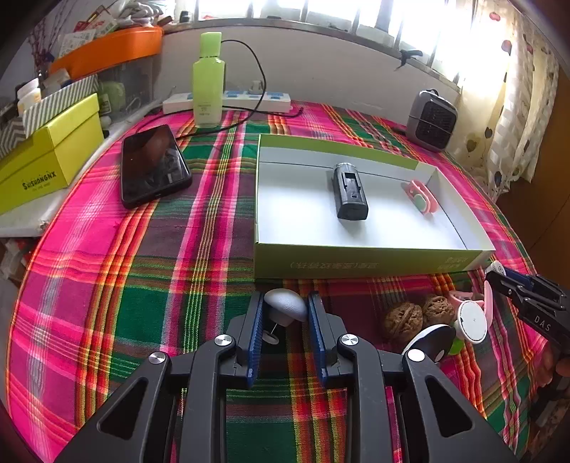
* **measured distance the small white mushroom-shaped knob located at (285, 305) to the open green-and-white box located at (356, 255):** 5.3 cm
* **the black phone located at (153, 166) z-depth:** 19.6 cm
* **the small white mushroom-shaped knob located at (285, 305) vs the green bottle located at (208, 82) nearer camera:** The small white mushroom-shaped knob
* **nearer the camera, the power strip located at (228, 102) or the pink clip located at (422, 198):** The pink clip
* **measured depth of pixel (432, 164):** 34.1 cm
* **the black phone located at (153, 166) → the green bottle located at (208, 82) length:** 15.3 cm
